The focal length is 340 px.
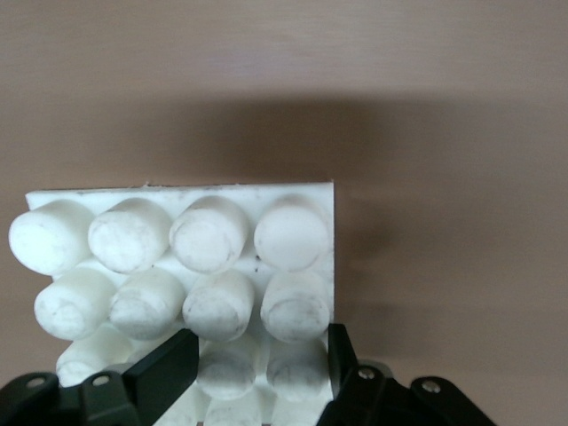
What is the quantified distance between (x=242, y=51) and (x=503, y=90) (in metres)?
0.09

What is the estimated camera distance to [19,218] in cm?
13.0

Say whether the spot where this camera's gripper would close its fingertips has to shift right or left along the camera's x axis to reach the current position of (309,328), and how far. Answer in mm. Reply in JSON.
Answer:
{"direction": "right", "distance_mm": 20}

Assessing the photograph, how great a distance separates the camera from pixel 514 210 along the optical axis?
0.436ft

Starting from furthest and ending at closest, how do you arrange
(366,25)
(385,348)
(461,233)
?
1. (385,348)
2. (461,233)
3. (366,25)

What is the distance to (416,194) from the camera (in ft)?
0.44

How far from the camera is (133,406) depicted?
3.58 inches

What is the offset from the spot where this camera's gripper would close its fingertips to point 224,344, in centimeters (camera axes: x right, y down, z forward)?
(-1.5, -0.4, -1.7)

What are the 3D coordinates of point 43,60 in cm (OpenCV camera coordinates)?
(-9.3, -5.9, 13.1)

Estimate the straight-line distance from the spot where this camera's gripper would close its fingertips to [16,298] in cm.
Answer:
12.6

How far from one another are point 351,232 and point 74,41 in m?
0.13

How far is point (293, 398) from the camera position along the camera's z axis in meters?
0.14

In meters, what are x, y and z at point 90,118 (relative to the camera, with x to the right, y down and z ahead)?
(-0.079, -0.039, 0.137)

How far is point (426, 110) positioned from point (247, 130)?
6.7 cm

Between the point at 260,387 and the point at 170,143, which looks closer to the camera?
the point at 170,143

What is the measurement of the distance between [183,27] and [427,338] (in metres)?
0.16

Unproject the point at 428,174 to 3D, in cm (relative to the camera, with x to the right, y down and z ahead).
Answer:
(5.5, -1.5, 13.2)

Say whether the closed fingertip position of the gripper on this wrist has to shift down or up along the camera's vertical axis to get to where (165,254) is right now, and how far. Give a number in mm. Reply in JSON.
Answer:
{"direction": "up", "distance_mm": 43}

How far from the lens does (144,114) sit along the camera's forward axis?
134 mm

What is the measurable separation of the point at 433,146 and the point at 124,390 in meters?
0.13

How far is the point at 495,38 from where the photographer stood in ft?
0.38

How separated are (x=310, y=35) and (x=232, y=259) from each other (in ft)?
0.28

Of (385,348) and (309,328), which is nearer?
(309,328)

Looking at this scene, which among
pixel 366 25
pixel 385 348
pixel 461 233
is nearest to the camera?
pixel 366 25

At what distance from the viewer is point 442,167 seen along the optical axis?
0.13 metres

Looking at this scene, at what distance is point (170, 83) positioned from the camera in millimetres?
129
